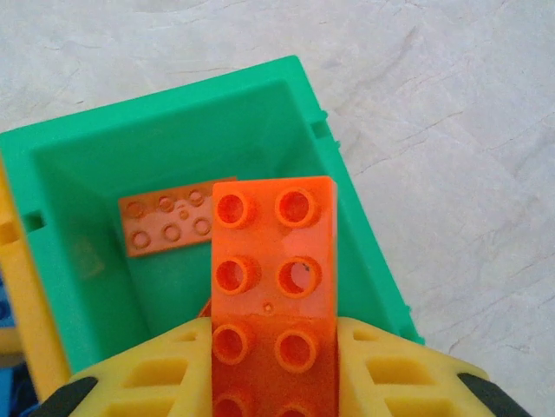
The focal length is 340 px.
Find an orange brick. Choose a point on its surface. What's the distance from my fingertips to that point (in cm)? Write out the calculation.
Where the fingertips would meet: at (275, 338), depth: about 9.3 cm
Orange brick: at (273, 287), depth: about 8.0 cm
Ahead = object depth - fingertip depth = 8.0 - 9.3 = -1.3 cm
Right of the fingertips: about -0.1 cm
Down from the fingertips: about -1.7 cm
Straight-line distance = sqrt(ahead^2 + right^2 + down^2) = sqrt((-1.3)^2 + (-0.1)^2 + (-1.7)^2) = 2.1 cm
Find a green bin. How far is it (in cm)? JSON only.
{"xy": [52, 261], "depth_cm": 11.6}
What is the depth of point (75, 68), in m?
0.206
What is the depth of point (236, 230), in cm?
8.3
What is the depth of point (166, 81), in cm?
21.4
